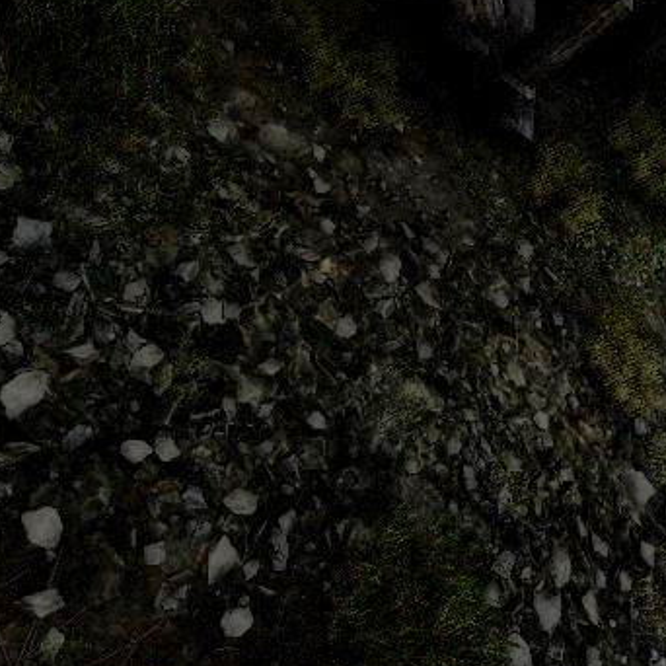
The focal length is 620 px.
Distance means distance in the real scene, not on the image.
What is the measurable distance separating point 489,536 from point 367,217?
2.10 metres

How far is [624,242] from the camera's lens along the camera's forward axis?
5.79m

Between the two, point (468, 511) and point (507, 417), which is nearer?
point (468, 511)

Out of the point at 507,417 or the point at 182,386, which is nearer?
the point at 182,386

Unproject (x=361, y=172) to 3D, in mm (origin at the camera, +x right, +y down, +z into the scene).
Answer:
(204, -1137, 4233)

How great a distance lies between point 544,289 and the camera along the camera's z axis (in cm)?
489

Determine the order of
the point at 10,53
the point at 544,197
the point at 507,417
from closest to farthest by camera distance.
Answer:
the point at 10,53, the point at 507,417, the point at 544,197

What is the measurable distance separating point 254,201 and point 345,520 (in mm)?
1813

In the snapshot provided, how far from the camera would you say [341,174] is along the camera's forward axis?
4131 millimetres

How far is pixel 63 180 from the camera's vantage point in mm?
3090

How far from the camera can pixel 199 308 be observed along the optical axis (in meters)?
3.30

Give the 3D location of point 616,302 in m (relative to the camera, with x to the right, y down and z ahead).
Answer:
(2.55, -0.28, 5.40)

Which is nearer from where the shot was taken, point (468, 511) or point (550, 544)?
point (468, 511)

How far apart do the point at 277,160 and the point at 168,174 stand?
791 millimetres

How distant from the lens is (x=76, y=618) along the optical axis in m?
2.72

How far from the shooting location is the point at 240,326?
11.2 ft

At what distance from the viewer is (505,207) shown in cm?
499

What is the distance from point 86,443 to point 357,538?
4.64 feet

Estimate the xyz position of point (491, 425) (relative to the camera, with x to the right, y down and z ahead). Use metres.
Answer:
(1.05, 0.57, 4.15)

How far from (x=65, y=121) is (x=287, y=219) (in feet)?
4.26

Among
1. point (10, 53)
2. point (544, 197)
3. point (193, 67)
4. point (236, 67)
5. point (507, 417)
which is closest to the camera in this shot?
point (10, 53)

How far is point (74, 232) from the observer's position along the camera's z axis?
3.10 metres

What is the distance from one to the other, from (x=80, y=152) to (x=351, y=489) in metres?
2.22
